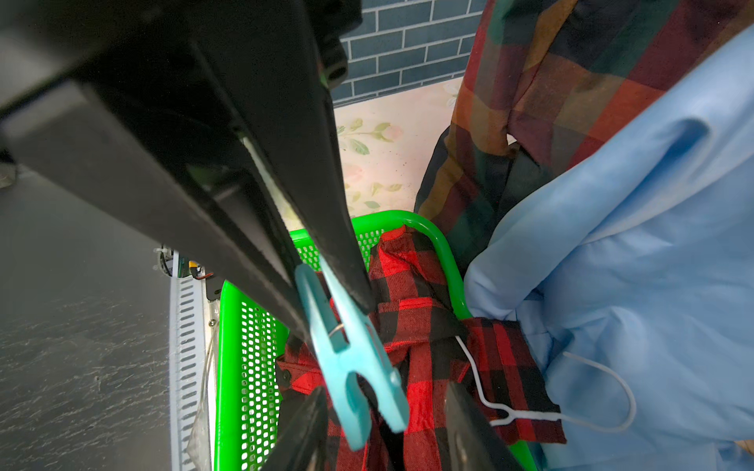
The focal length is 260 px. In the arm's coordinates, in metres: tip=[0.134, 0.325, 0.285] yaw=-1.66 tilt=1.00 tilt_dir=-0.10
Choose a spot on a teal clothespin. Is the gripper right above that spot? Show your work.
Teal clothespin: at (339, 364)
Going straight down, the gripper lands at: (381, 393)
Gap right in the picture: about -0.012 m
Gap up in the picture: about 0.005 m
Picture right, in the arm's axes = (cos(yaw), sin(yaw)) = (cos(-1.66), sin(-1.66)) = (-0.089, -0.996)
Picture up, in the arm's axes = (-sin(yaw), cos(yaw)) = (0.996, -0.089)
Move = gap right * picture right + gap up * picture up = -0.012 * (-0.089, -0.996) + 0.005 * (0.996, -0.089) = (0.006, 0.012) m
Goal = tip + move = (0.134, 0.325) + (0.006, 0.012) = (0.140, 0.337) m
Distance to move = sqrt(0.006^2 + 0.012^2) = 0.013 m
Lined up (within 0.02 m)? 0.013 < 0.02, so yes
